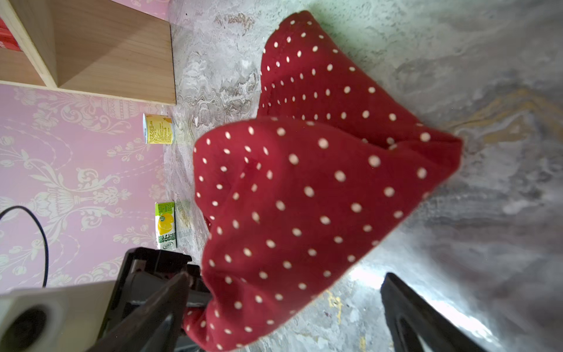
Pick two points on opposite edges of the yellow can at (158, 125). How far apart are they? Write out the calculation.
Real size ≈ 7.0 cm
Endpoints: (158, 115), (158, 143)
Size in the image = 143 − 115 = 28 px
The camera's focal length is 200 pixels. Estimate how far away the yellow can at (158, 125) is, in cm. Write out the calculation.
Distance = focal length × real size / size in the image = 200 × 7.0 / 28 = 50.0 cm
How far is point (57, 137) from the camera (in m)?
0.564
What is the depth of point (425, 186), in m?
0.084
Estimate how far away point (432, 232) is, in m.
0.103
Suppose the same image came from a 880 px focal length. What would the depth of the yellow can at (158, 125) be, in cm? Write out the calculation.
Distance = focal length × real size / size in the image = 880 × 7.0 / 28 = 220.0 cm
